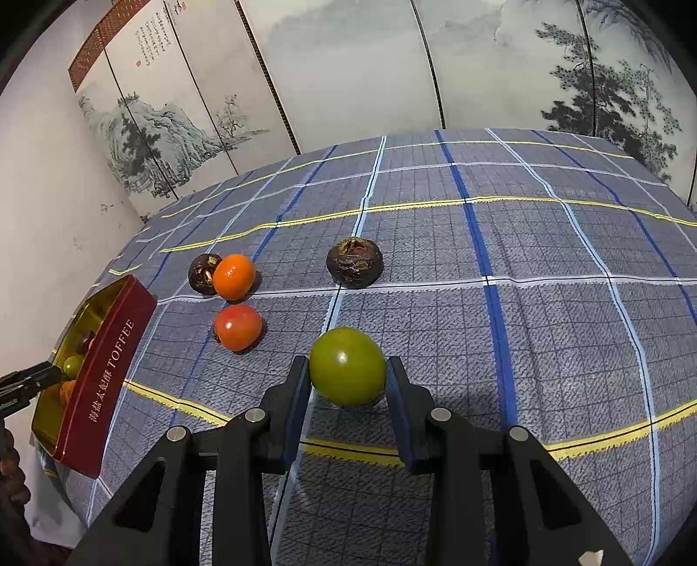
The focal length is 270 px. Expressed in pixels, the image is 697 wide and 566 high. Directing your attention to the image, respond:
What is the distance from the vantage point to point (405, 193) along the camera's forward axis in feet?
0.89

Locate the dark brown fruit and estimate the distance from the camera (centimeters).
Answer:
[355, 263], 17.9 centimeters

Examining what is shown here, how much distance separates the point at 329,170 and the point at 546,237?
0.33 metres

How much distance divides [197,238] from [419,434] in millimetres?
410

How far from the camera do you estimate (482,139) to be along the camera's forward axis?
0.35 metres

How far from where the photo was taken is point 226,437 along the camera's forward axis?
65mm

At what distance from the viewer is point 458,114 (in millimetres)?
618

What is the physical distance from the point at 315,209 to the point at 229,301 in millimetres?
148

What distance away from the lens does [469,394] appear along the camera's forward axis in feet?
0.38

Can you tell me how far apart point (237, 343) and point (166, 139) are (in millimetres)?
1492

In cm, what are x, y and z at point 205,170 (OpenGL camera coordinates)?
(-73.4, 65.3, -114.2)

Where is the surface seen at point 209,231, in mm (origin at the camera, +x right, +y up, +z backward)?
(-211, 98, -367)

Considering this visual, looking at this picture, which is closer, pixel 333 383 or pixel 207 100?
pixel 333 383

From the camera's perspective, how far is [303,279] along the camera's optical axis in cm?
21.5

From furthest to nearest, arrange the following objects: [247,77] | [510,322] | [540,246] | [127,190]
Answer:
[127,190]
[247,77]
[540,246]
[510,322]

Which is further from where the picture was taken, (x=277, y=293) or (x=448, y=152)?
(x=448, y=152)

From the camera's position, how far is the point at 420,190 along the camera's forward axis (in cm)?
26.7

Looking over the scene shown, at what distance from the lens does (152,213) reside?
4.661ft

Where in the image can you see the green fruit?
(347,367)
